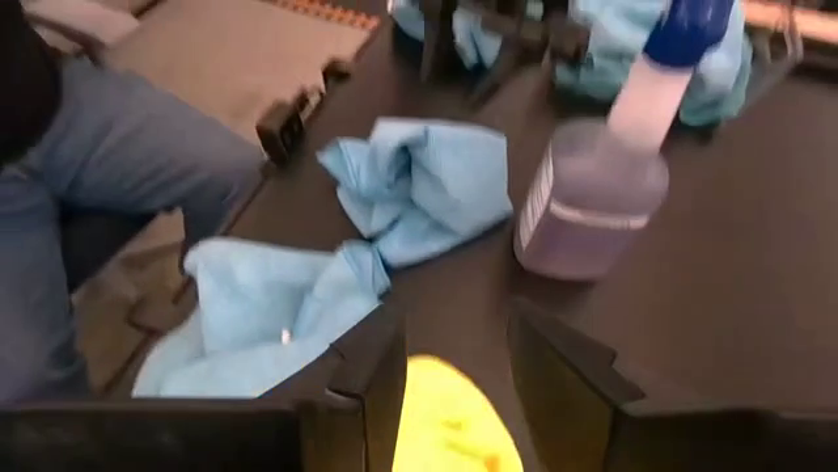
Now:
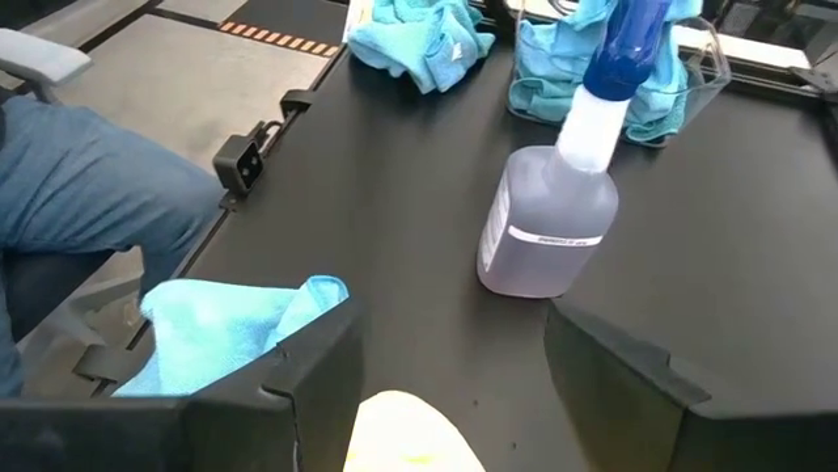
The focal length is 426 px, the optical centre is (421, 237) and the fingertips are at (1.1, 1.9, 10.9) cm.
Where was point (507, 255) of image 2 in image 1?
[546, 234]
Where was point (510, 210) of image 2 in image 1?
[552, 187]
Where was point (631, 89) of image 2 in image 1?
[697, 60]
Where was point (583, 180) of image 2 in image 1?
[633, 158]
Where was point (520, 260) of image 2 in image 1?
[560, 240]
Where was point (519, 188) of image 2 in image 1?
[564, 164]
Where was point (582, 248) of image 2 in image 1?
[624, 231]
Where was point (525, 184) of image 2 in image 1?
[571, 160]
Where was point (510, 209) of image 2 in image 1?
[552, 186]
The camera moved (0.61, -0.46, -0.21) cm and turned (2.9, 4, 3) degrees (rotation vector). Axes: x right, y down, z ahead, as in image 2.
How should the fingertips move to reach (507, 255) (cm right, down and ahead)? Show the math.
Match in image 1: (546, 234)
Lens distortion: small
With the camera's turn undone = (546, 234) rotated by (-2.9, -4, -3) degrees = (515, 250)
Disparity in x = 515 - 507 = 8 px, too small to triangulate
Depth by eye ≈ 36.6 cm
Right of the camera = (x - centre x) · depth / focal length = (507 - 421) · 36.6 / 426 = 7.4 cm
Down from the camera = (y - centre y) · depth / focal length = (255 - 237) · 36.6 / 426 = 1.5 cm
Offset = (right, down, depth) - fingertips = (7.4, 1.5, 36.6) - (1.1, 1.9, 10.9) = (6.3, -0.4, 25.7) cm
Between the fingers? no
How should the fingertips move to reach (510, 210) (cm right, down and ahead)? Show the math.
Match in image 1: (552, 187)
Lens distortion: small
With the camera's turn undone = (552, 187) rotated by (-2.9, -4, -3) degrees = (517, 204)
Disparity in x = 517 - 510 = 7 px, too small to triangulate
Depth by eye ≈ 33.6 cm
Right of the camera = (x - centre x) · depth / focal length = (510 - 421) · 33.6 / 426 = 7.0 cm
Down from the camera = (y - centre y) · depth / focal length = (210 - 237) · 33.6 / 426 = -2.1 cm
Offset = (right, down, depth) - fingertips = (7.0, -2.1, 33.6) - (1.1, 1.9, 10.9) = (5.9, -4.0, 22.7) cm
Between the fingers? no
